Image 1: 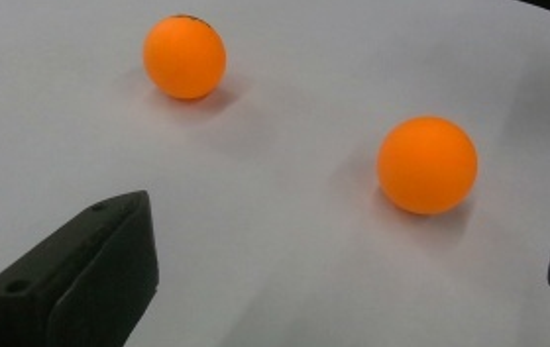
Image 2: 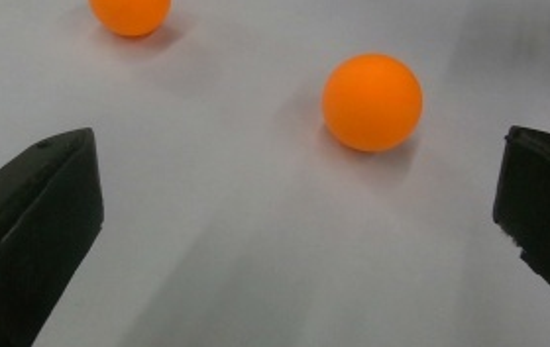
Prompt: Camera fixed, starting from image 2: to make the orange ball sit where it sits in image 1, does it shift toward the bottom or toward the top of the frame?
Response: toward the bottom

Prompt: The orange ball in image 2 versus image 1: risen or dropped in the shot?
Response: risen

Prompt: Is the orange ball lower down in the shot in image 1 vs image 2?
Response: yes

